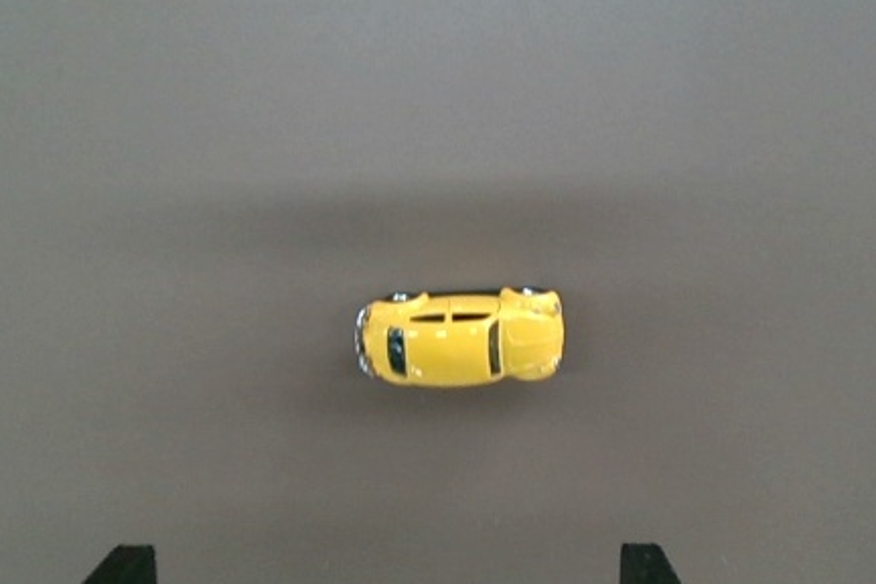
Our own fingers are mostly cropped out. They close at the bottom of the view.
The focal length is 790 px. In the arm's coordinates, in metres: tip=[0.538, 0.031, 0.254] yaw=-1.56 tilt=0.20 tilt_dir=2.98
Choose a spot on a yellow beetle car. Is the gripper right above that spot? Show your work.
Yellow beetle car: at (430, 337)
Where the gripper would land: (436, 238)
Gap right in the picture ≈ -0.002 m
Gap up in the picture ≈ -0.042 m
Picture right, in the arm's axes = (cos(yaw), sin(yaw)) = (cos(-1.56), sin(-1.56)) = (0.011, -1.000)
Picture up, in the arm's axes = (-sin(yaw), cos(yaw)) = (1.000, 0.011)
Move = gap right · picture right + gap up · picture up = -0.002 · (0.011, -1.000) + (-0.042) · (1.000, 0.011) = (-0.042, 0.002) m
Target = tip + move = (0.538, 0.031) + (-0.042, 0.002) = (0.496, 0.033) m
Distance to move = √((-0.042)² + 0.002²) = 0.042 m
Lined up (within 0.02 m)? 0.042 ≥ 0.02, so no
